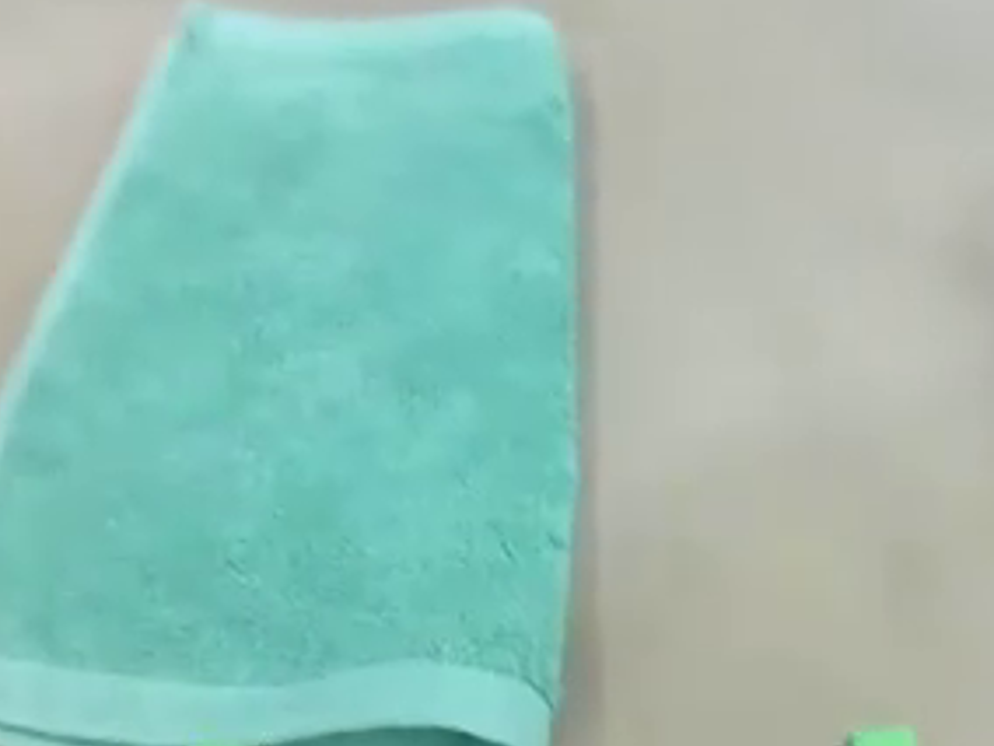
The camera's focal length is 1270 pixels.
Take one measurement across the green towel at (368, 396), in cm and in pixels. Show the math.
Physical size ≈ 18.0 cm
Opposite edges: (15, 364), (572, 415)
Size in the image = √((572 - 15)² + (415 - 364)²) = 559 px
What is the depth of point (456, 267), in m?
0.44
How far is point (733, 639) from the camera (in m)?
0.35
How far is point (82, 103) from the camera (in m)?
0.49
